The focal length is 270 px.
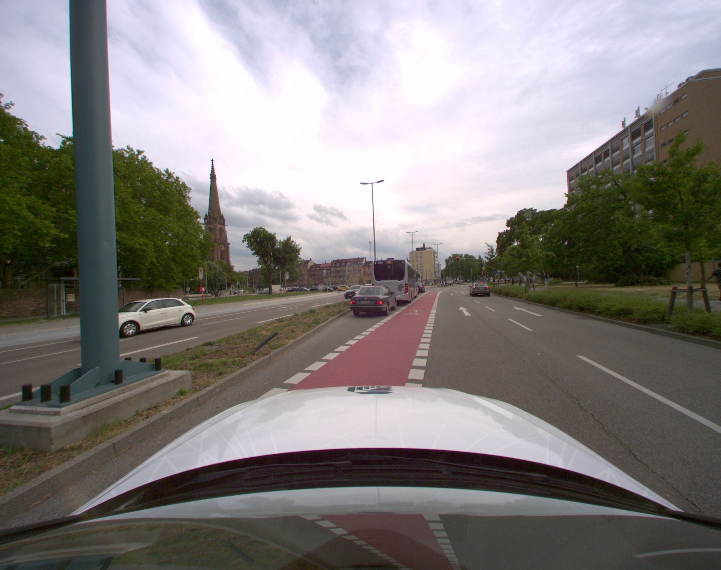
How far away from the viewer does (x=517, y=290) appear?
2376 centimetres

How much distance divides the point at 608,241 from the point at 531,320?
905 inches

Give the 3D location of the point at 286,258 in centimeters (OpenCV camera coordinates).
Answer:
(-1206, -421, 4420)

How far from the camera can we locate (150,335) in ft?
35.4

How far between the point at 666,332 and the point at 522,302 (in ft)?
38.8

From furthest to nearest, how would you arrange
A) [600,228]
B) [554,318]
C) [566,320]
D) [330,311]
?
[600,228], [330,311], [554,318], [566,320]

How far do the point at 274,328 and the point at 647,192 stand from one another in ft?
39.9

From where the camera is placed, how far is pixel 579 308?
12.0m

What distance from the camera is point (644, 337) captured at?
687 centimetres

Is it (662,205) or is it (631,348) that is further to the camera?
(662,205)

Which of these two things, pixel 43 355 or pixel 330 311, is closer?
pixel 43 355

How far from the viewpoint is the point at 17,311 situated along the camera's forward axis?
854 inches

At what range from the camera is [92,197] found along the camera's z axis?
3234mm

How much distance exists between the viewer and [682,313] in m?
6.74

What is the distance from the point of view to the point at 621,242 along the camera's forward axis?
24551 mm

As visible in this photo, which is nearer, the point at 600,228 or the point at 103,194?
the point at 103,194

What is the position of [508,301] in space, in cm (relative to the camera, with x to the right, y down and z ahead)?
(1126, 123, 2056)

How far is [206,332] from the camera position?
1032cm

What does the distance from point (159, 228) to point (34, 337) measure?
21104mm

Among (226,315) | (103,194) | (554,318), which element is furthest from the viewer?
(226,315)

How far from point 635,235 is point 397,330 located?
26971 millimetres

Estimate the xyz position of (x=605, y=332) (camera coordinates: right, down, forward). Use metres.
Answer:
(7.02, 1.34, 7.68)

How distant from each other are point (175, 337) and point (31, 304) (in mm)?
24352
